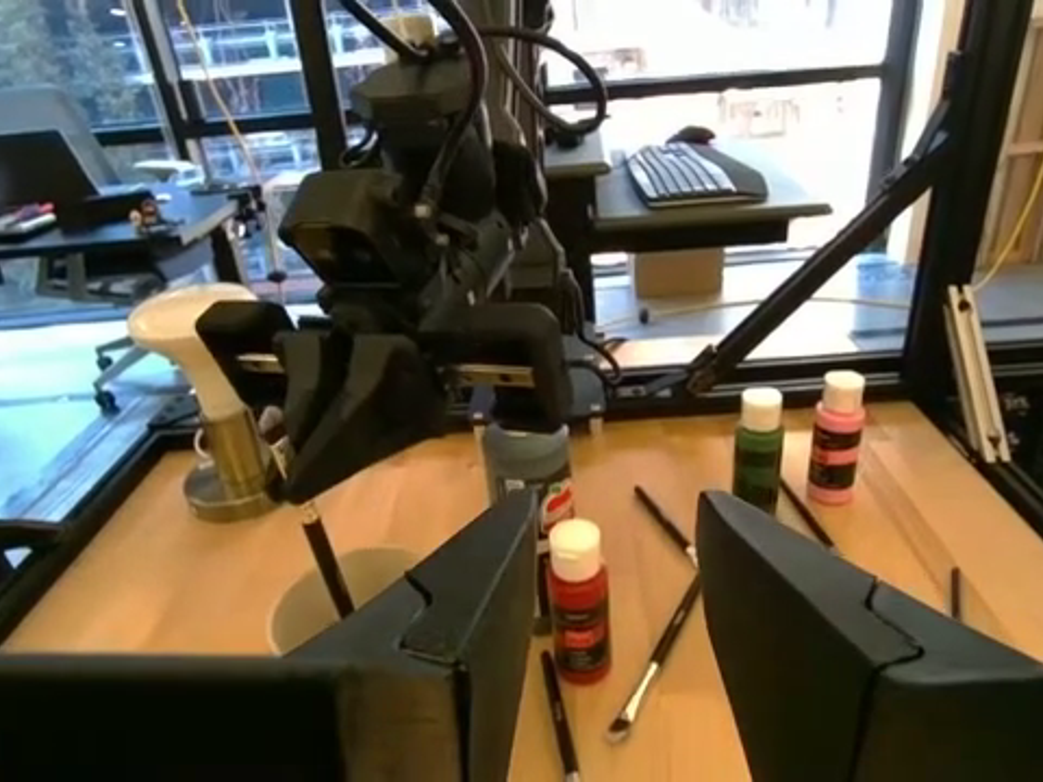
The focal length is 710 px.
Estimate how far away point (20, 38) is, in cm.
288.1
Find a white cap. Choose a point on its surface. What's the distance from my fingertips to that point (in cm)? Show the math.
Where the fingertips would meet: pixel (615, 521), depth ≈ 11.0 cm
White cap: pixel (574, 535), depth ≈ 37.0 cm
Ahead = object depth - fingertip depth = 37.0 - 11.0 = 26.0 cm
Right of the fingertips ≈ 0.3 cm
Down from the fingertips ≈ 5.3 cm
Distance = sqrt(ahead^2 + right^2 + down^2) = sqrt(26.0^2 + 0.3^2 + 5.3^2) = 26.5 cm
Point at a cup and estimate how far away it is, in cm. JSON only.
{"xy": [305, 615], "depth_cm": 33.9}
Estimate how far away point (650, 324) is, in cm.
301.6
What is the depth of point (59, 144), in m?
1.947
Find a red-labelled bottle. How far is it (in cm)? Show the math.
Position in the image: (579, 589)
Edge pixels: (553, 602), (608, 600)
Span in the image = sqrt((608 - 553)^2 + (602 - 600)^2) = 55 px
Real span ≈ 2.9 cm
Depth = focal length * real span / span in the image = 710 * 2.9 / 55 = 37.4 cm
